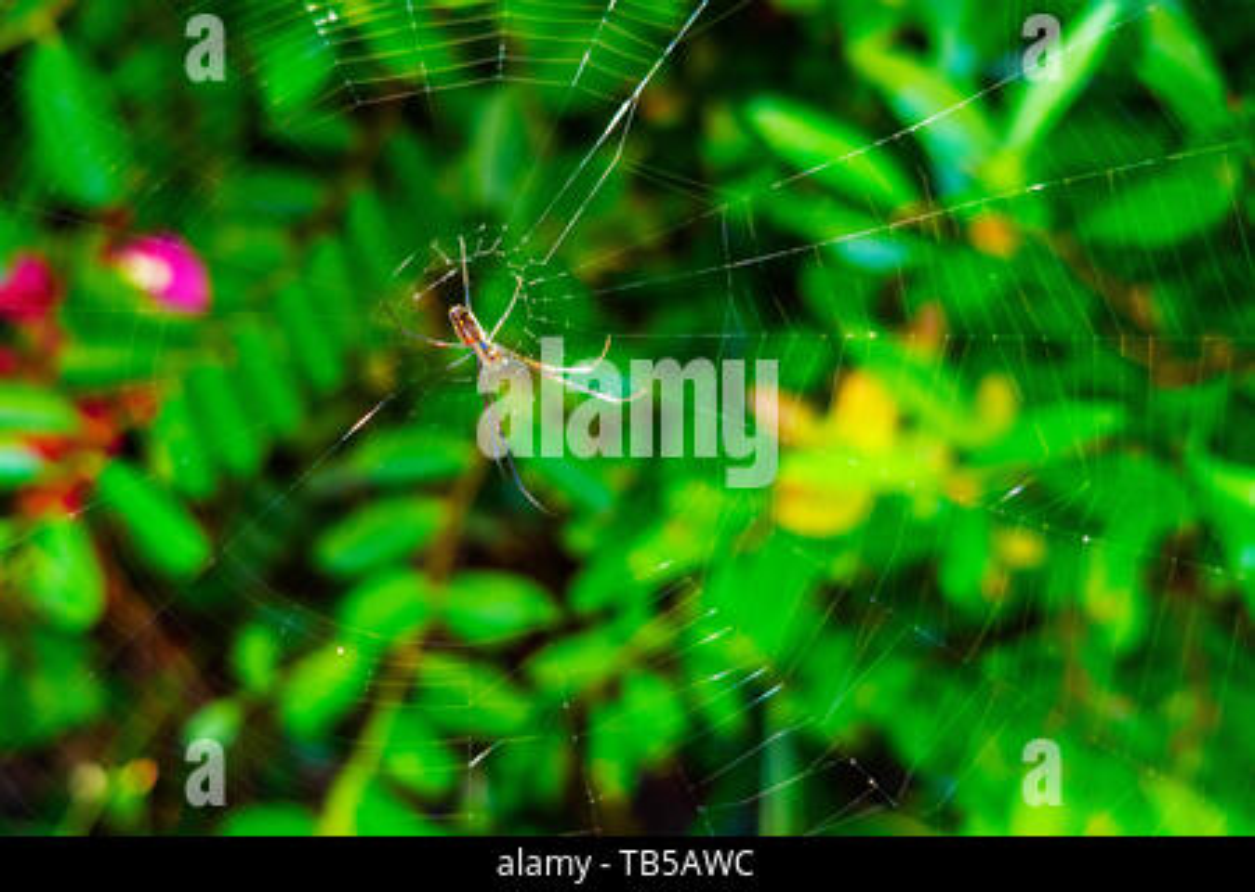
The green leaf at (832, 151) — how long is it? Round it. 4 centimetres
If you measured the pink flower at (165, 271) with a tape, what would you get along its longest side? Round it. 2 centimetres
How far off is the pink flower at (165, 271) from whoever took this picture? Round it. 35 centimetres
